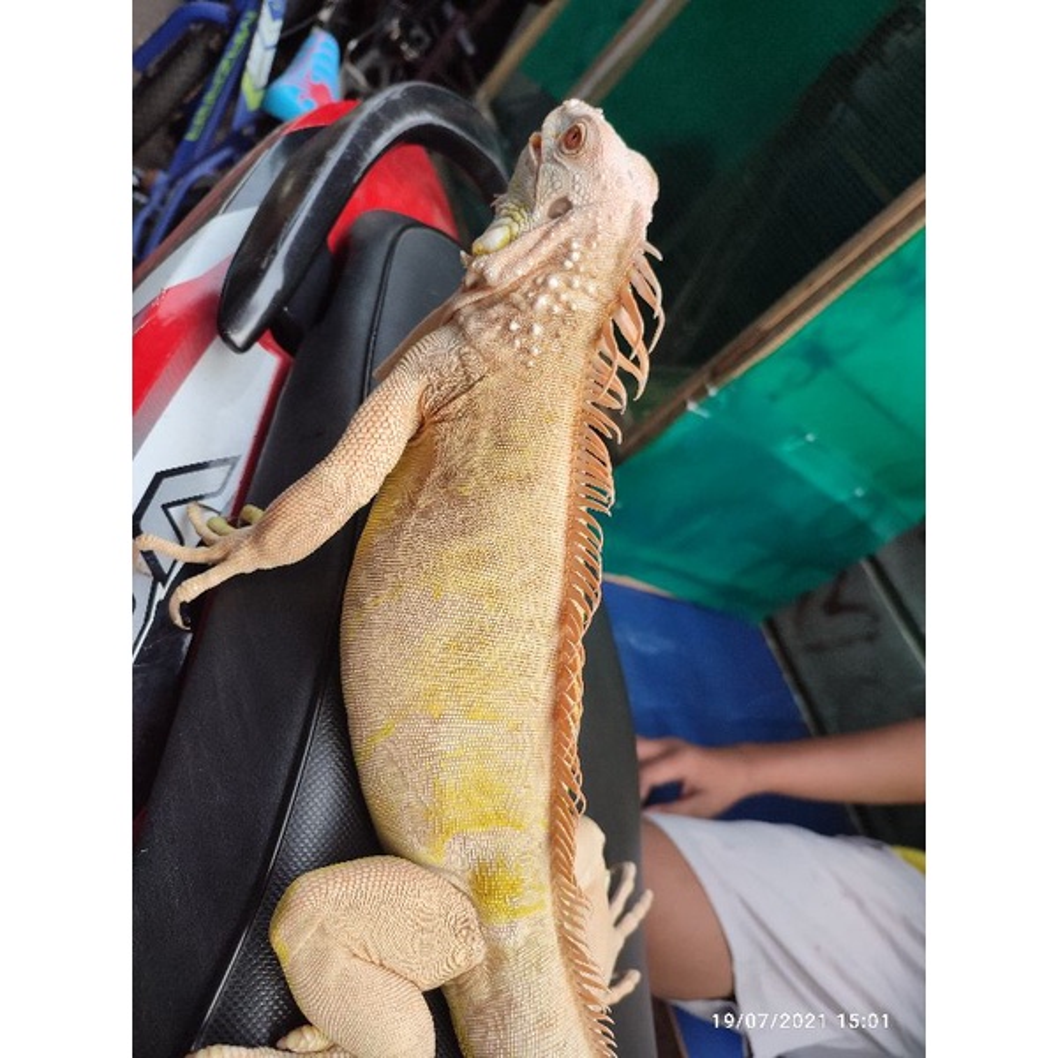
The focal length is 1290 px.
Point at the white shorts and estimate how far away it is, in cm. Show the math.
Location: (812, 937)
Edges: (663, 813), (917, 1053)
Size in the image = sqrt((917 - 663)**2 + (1053 - 813)**2) = 349 px
True size ~ 42.0 cm
Depth = focal length * true size / size in the image = 1290 * 42.0 / 349 = 155.2 cm
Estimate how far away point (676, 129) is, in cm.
216.7
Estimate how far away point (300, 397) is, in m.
1.392
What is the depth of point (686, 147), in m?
2.165
